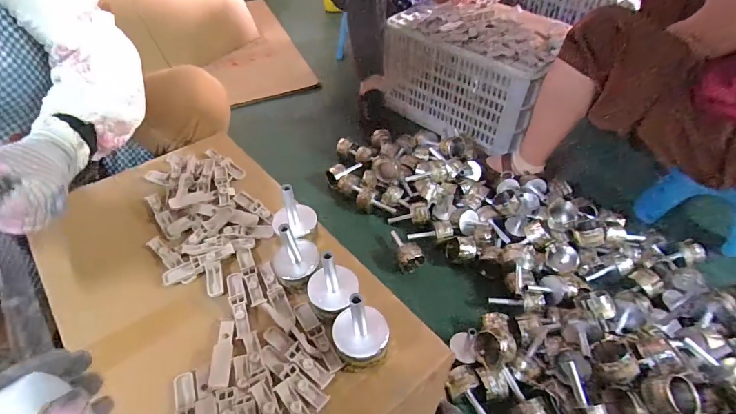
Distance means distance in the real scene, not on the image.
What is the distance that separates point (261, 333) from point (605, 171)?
0.977 m

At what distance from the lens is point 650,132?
948mm

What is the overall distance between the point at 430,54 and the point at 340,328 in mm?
1015

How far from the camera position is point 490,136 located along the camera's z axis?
1247 mm

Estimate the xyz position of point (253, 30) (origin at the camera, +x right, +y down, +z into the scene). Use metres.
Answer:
(-0.519, -0.792, 1.790)

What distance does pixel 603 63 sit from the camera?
87.0 centimetres

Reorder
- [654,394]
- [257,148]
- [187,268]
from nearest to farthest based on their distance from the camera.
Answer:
[187,268]
[654,394]
[257,148]

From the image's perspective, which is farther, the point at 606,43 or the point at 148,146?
the point at 606,43

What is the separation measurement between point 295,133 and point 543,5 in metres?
1.141

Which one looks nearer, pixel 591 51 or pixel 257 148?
pixel 591 51

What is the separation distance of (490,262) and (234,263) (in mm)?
596

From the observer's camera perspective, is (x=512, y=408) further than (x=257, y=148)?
No

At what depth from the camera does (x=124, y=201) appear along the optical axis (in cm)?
63.9

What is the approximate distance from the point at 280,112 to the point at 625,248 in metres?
1.091

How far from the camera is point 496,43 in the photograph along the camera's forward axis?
3.781 feet

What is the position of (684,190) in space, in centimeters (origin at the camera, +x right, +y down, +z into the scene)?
(72.4, -3.8, 97.2)

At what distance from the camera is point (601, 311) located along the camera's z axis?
792 mm

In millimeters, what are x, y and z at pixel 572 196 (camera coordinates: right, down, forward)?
(537, -28, 1099)

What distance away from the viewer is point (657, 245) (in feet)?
3.288

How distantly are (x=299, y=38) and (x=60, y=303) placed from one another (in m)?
2.199

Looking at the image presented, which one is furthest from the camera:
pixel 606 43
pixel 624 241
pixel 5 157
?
pixel 624 241

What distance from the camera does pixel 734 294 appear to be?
85.4cm

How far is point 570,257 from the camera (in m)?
0.899
